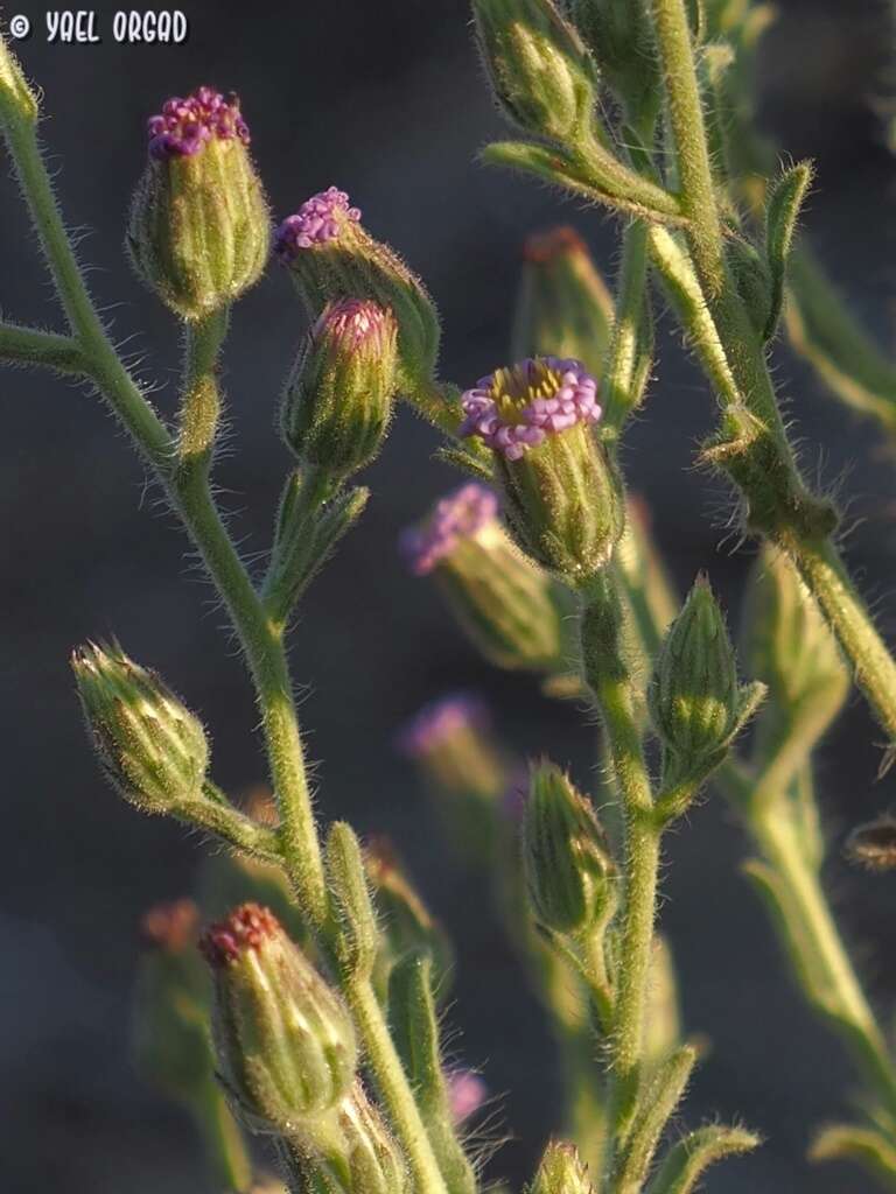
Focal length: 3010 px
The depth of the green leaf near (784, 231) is 10.4 centimetres.
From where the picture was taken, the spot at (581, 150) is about 10.5 centimetres away.
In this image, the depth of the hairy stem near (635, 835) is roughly 10.5 centimetres.
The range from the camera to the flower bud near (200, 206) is 10.9 centimetres.
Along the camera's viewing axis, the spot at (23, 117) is 10.9 centimetres out.
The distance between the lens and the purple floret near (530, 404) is 10.6 centimetres.
